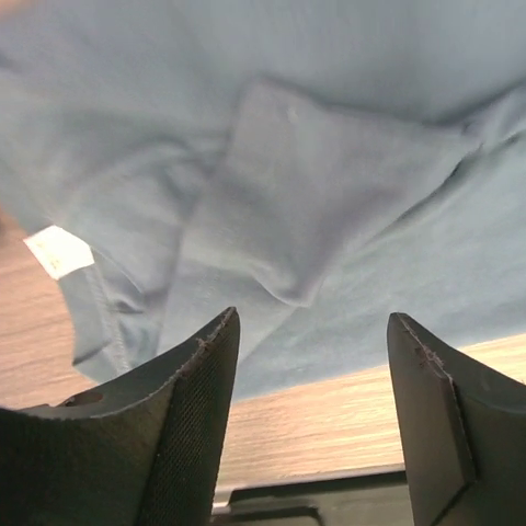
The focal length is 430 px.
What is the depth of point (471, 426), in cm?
7.0
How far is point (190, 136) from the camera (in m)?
0.219
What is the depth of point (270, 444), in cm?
30.5
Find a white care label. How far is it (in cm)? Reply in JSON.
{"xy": [58, 251], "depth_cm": 25.3}
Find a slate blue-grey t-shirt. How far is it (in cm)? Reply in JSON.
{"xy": [319, 167], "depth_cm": 21.9}
